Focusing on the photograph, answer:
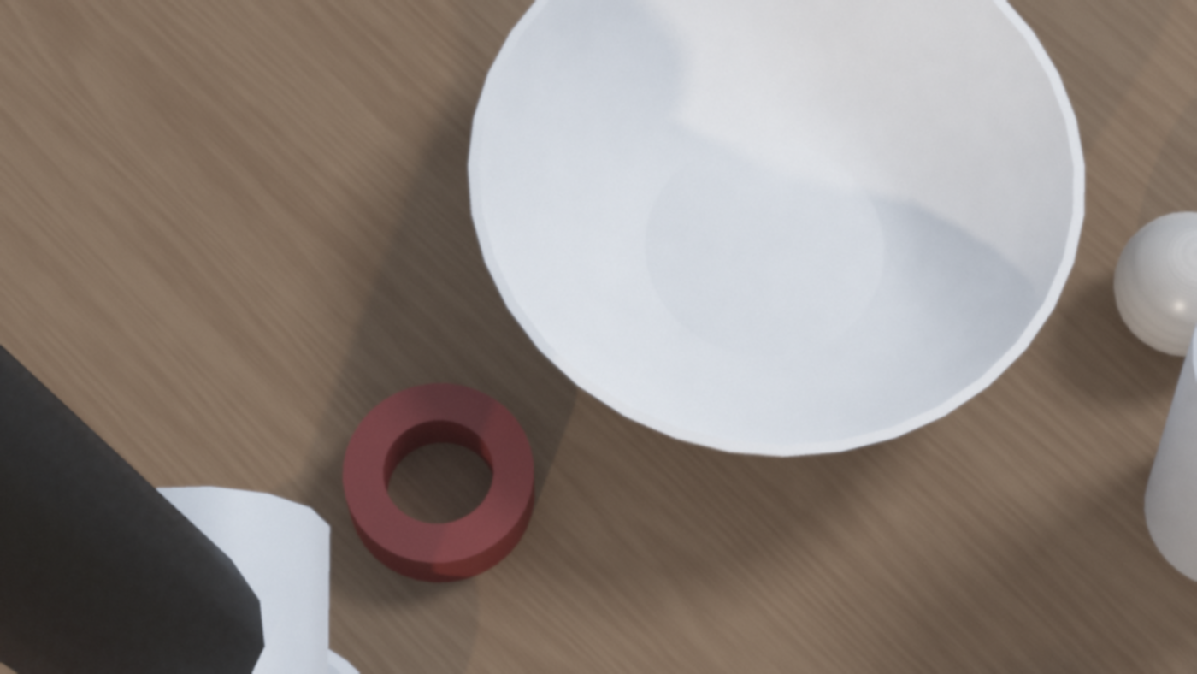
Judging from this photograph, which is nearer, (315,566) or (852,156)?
(315,566)

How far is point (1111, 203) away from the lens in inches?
31.71

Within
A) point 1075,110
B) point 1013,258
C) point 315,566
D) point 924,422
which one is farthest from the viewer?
point 1075,110

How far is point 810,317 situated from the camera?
785mm

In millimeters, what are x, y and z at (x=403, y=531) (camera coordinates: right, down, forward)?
(-56, 56, 742)

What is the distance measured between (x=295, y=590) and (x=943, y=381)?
232mm

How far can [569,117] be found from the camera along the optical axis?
788mm

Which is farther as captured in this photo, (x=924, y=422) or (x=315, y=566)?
(x=924, y=422)

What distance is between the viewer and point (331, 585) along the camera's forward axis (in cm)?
75.6

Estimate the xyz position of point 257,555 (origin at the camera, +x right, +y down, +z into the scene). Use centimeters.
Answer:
(-7.7, 4.9, 58.8)

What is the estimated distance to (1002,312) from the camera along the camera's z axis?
0.753m

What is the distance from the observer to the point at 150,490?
531 millimetres

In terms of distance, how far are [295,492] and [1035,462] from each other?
22.0cm

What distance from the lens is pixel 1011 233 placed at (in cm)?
76.8

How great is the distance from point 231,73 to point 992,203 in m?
0.242

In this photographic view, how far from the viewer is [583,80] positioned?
2.589ft

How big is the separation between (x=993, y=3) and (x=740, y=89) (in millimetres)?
87
